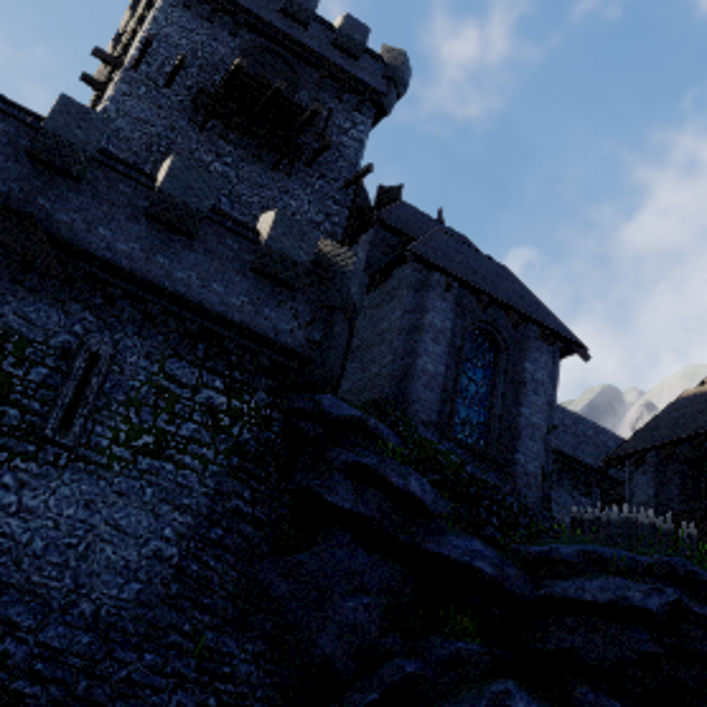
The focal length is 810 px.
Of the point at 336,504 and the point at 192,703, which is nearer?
the point at 192,703

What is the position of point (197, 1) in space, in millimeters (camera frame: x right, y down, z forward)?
(-6161, -13917, 30540)

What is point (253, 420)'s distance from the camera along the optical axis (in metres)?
20.0

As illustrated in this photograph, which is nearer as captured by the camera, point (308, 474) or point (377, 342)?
point (308, 474)

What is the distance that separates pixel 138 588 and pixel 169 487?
7.06ft

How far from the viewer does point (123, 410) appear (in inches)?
726

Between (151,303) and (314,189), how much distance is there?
13.0 meters

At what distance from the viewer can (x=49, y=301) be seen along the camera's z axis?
1827 cm

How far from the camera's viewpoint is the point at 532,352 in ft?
83.5

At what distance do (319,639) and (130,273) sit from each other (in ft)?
29.8

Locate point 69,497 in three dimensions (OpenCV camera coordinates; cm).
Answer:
(-586, 286, 1733)

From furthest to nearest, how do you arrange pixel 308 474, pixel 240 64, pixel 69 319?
1. pixel 240 64
2. pixel 308 474
3. pixel 69 319

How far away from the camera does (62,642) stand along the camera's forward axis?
52.9 ft

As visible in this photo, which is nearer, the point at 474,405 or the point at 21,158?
the point at 21,158

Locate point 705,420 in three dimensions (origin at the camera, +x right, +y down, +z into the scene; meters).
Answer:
(11.98, 2.14, 28.14)

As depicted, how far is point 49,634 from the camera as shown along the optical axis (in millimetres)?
16068

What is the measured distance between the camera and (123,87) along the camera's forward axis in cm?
2756

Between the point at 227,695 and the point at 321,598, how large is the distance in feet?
8.80

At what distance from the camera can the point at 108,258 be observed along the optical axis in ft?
61.7

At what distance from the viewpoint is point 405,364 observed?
22.9 metres

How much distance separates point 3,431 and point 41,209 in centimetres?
504

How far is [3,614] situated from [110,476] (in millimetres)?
3274

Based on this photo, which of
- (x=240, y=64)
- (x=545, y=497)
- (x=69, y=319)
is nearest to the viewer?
(x=69, y=319)
